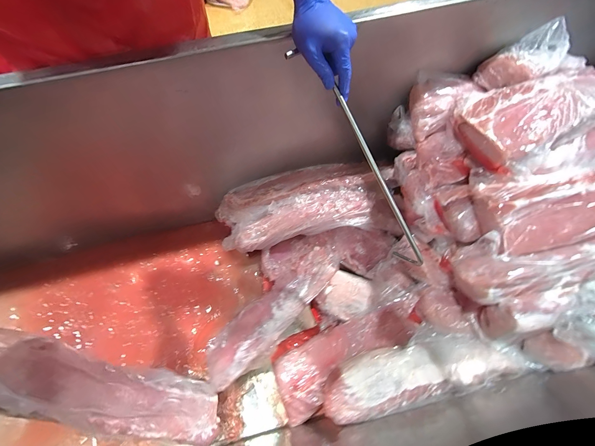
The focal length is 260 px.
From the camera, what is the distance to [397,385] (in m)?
0.528

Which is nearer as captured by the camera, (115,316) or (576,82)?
(576,82)

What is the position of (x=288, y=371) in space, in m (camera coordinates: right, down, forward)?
(-0.024, 0.373, 0.654)

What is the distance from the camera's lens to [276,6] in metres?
1.650

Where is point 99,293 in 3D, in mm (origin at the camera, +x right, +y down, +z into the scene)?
(-581, 207, 766)

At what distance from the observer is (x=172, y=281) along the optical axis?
0.779m

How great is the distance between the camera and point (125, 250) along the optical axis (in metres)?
0.829

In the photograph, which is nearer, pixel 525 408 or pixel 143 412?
pixel 525 408

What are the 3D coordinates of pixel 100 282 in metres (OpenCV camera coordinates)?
(-0.579, 0.174, 0.768)

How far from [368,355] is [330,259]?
248 millimetres

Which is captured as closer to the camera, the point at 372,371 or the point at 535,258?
the point at 535,258

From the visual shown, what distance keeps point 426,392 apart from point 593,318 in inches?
11.50

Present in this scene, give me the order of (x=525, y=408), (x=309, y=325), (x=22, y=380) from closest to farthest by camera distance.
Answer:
(x=22, y=380), (x=525, y=408), (x=309, y=325)

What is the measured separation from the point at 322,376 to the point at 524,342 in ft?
1.368

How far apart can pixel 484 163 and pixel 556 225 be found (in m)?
0.148

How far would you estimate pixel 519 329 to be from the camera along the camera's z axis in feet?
1.374

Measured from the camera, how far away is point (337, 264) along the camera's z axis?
2.391 ft

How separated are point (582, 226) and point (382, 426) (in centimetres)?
49.3

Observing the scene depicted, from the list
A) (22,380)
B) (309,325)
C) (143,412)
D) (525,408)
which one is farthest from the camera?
(309,325)

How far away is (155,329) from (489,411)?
786 mm

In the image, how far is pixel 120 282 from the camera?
2.532ft

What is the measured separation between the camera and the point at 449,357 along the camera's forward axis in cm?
52.8

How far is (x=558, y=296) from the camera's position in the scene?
420 millimetres
